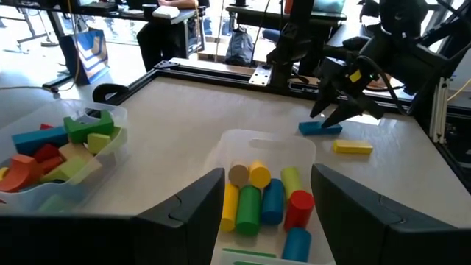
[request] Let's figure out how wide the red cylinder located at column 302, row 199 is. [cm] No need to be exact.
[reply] about 3 cm
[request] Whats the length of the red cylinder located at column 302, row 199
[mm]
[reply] about 44 mm
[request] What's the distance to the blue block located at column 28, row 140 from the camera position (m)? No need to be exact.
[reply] about 0.33 m
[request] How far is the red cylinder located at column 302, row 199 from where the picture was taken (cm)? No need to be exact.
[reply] about 29 cm
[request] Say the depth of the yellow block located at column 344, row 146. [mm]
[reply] about 462 mm
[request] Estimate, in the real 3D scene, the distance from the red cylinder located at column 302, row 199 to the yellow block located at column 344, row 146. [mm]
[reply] about 226 mm
